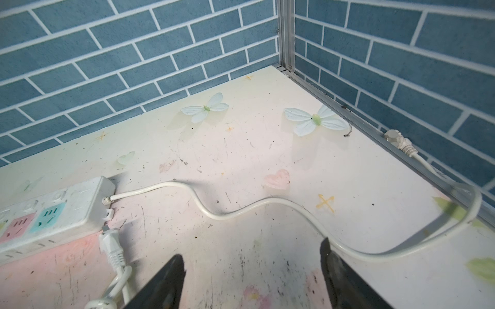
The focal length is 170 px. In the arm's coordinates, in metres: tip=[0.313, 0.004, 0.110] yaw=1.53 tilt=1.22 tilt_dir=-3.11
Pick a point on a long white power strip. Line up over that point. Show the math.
Long white power strip: pixel (53, 214)
Going straight down, the gripper lands at: (272, 292)
Offset right in the image ≈ -0.293 m
Offset up in the image ≈ 0.084 m
Image right, in the arm's axes = (cos(yaw), sin(yaw)) = (cos(1.53), sin(1.53)) = (0.041, 0.999)
Image up, in the arm's axes = (-sin(yaw), cos(yaw)) = (-0.999, 0.041)
Move = offset right × image right + offset up × image up = -0.293 × (0.041, 0.999) + 0.084 × (-0.999, 0.041) = (-0.096, -0.289) m
New position = tip + move = (0.313, 0.004) + (-0.096, -0.289) = (0.217, -0.285) m
Length of the move = √((-0.096)² + (-0.289)²) = 0.305 m
Lined up to begin with (within 0.02 m)? 0.305 ≥ 0.02, so no
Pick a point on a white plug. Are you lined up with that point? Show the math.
White plug: pixel (399, 140)
Going straight down, the gripper lands at: (272, 292)
Offset right in the image ≈ 0.220 m
Offset up in the image ≈ 0.190 m
Image right, in the arm's axes = (cos(yaw), sin(yaw)) = (cos(1.53), sin(1.53)) = (0.041, 0.999)
Image up, in the arm's axes = (-sin(yaw), cos(yaw)) = (-0.999, 0.041)
Move = offset right × image right + offset up × image up = 0.220 × (0.041, 0.999) + 0.190 × (-0.999, 0.041) = (-0.181, 0.228) m
New position = tip + move = (0.313, 0.004) + (-0.181, 0.228) = (0.132, 0.232) m
Length of the move = √((-0.181)² + 0.228²) = 0.291 m
Lined up (within 0.02 m)? 0.291 ≥ 0.02, so no
